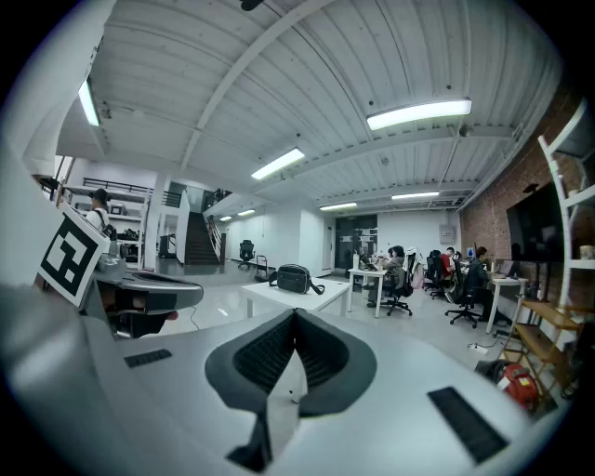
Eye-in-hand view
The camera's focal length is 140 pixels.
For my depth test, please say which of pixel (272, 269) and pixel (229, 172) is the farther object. pixel (272, 269)
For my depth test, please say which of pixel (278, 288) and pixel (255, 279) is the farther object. pixel (255, 279)
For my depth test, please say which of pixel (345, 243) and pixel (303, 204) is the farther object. pixel (345, 243)
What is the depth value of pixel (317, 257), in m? 4.99
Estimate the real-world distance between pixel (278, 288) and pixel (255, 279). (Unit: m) 3.42
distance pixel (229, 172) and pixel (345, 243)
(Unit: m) 4.80
